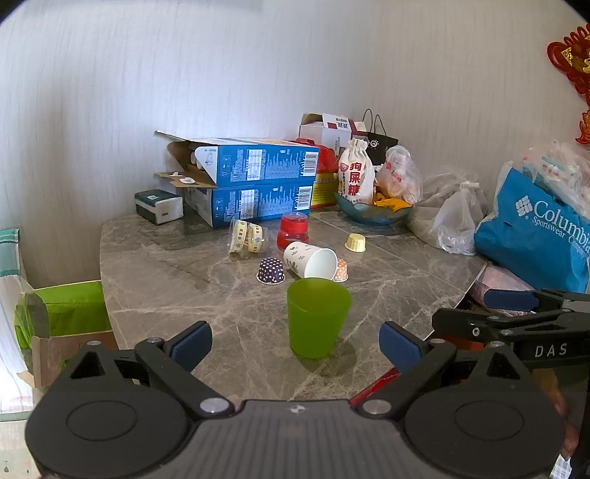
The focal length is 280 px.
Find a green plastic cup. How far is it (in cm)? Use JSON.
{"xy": [316, 316], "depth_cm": 28.7}
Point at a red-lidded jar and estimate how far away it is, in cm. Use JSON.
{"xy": [294, 221], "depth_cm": 55.9}
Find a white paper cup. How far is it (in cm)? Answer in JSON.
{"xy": [308, 260], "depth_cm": 43.9}
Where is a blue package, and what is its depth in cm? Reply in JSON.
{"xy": [523, 220], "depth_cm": 54.0}
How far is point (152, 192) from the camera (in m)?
0.70
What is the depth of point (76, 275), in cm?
66.1
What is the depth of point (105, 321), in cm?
44.6
